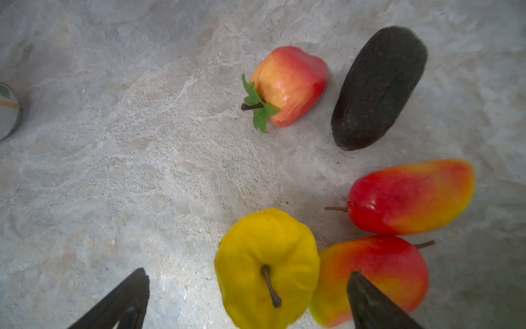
**Question:** With scissors working down from the picture's top, which of the dark oval fruit at pixel (378, 88) or the bumpy yellow fruit at pixel (267, 262) do they reach first?
**Answer:** the dark oval fruit

**Question:** Assuming grippers parked at each side edge of the image and the closer one picks things up, will the right gripper pick up the dark oval fruit at pixel (378, 88)?
**Answer:** yes

**Question:** After rotating the image 180 degrees, does the dark oval fruit at pixel (378, 88) appear to the left of the bumpy yellow fruit at pixel (267, 262)?
**Answer:** yes

